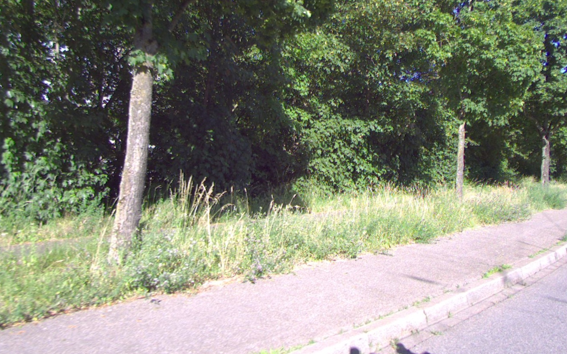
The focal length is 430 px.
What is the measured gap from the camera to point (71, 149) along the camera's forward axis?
365 inches

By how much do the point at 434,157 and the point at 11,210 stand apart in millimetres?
19949

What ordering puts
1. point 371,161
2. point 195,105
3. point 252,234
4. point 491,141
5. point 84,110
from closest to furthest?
point 252,234 < point 84,110 < point 195,105 < point 371,161 < point 491,141

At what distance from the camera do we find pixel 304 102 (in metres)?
15.8

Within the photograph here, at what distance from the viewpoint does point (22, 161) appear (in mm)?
8163

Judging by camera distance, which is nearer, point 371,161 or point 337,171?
point 337,171

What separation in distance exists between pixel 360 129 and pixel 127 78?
8.93 metres

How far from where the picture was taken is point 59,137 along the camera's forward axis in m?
9.14

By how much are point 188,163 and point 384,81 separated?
28.6 ft

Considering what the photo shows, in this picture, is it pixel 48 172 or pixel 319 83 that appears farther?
pixel 319 83

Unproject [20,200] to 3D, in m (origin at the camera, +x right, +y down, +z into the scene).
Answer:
(-5.29, 0.45, 8.26)

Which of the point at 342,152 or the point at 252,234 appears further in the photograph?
the point at 342,152

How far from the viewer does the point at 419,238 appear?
28.3 ft

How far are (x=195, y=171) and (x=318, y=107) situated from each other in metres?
5.62

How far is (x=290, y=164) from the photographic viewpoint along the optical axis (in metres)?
14.7

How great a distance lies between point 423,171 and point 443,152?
114 inches

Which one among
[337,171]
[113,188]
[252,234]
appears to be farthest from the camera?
[113,188]

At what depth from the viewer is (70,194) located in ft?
29.0

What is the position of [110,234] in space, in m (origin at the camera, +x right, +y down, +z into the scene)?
(-2.18, 0.70, 5.26)

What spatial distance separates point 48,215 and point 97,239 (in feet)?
9.09

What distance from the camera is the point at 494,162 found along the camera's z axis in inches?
1204

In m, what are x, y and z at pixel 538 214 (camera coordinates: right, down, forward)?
(7.99, 1.13, 14.06)

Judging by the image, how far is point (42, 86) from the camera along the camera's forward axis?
9.16 m
